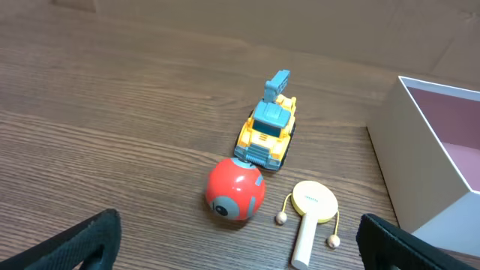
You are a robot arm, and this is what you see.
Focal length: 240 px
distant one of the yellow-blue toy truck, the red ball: The yellow-blue toy truck.
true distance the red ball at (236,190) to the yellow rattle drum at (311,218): 0.091 meters.
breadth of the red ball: 0.053 meters.
